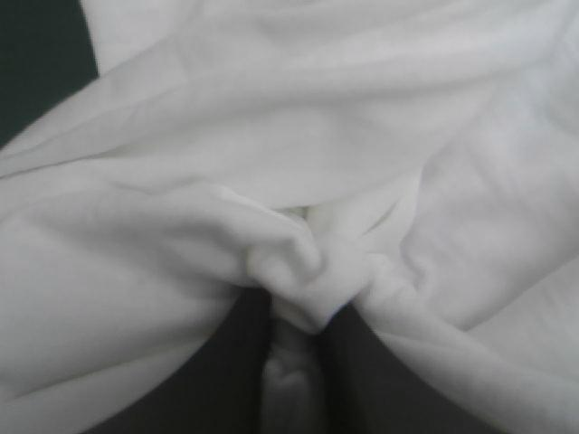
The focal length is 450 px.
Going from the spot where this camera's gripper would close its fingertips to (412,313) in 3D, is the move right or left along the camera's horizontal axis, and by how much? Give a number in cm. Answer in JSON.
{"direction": "right", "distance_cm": 2.7}

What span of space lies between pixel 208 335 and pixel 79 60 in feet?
0.26

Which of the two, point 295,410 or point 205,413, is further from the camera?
point 295,410

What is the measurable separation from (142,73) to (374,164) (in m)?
0.06

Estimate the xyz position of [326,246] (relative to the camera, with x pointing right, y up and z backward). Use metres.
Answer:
(0.009, -0.012, -0.104)

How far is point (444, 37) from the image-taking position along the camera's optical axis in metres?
0.11

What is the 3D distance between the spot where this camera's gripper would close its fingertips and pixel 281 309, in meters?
0.02

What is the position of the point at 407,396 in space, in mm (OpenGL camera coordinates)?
(18, -31, -69)

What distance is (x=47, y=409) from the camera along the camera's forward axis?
4.13 inches

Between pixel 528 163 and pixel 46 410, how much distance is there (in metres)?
0.13

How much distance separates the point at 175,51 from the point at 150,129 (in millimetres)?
21

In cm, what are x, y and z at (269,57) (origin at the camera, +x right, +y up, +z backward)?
(-0.5, 3.5, -11.2)

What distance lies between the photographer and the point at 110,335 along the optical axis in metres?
0.10

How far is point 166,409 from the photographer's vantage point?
0.210 ft

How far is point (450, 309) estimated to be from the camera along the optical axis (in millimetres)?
113

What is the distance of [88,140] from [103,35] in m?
0.03

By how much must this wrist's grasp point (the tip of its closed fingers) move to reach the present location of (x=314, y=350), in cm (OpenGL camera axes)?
(0.5, -0.4, 1.8)

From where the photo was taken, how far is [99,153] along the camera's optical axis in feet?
0.36

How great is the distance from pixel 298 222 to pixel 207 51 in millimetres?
49

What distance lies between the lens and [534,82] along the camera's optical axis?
120 millimetres

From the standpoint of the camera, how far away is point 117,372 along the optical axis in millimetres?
106

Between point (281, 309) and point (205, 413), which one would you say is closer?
point (205, 413)

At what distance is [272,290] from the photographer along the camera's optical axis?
102mm

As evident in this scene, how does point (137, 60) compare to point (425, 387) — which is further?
point (137, 60)
